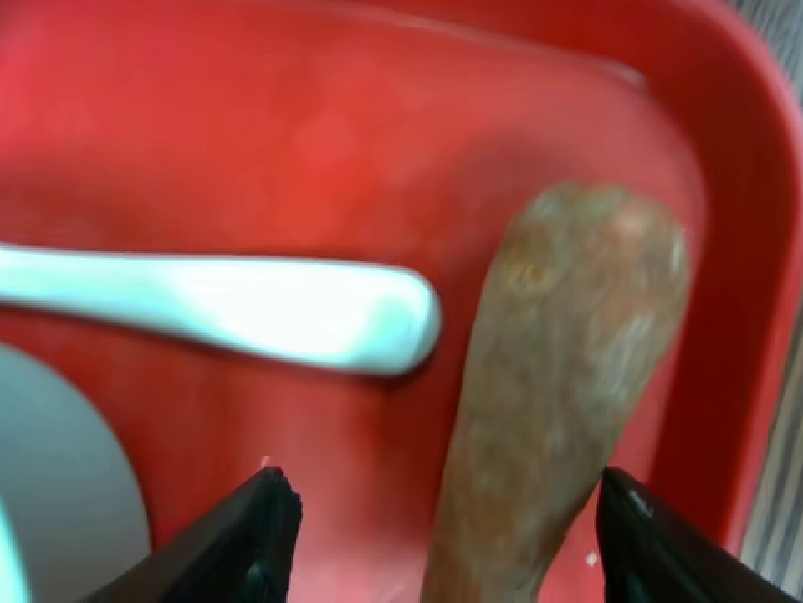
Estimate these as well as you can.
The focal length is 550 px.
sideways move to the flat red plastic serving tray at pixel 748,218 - 2.4 inches to the right
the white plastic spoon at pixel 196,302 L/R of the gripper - left
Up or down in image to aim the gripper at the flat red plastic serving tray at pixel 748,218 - up
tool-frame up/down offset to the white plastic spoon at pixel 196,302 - 0.8 inches up
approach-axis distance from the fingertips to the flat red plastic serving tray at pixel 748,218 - 1.3 inches
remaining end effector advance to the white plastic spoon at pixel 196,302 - 1.4 inches
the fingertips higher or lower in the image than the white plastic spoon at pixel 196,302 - lower
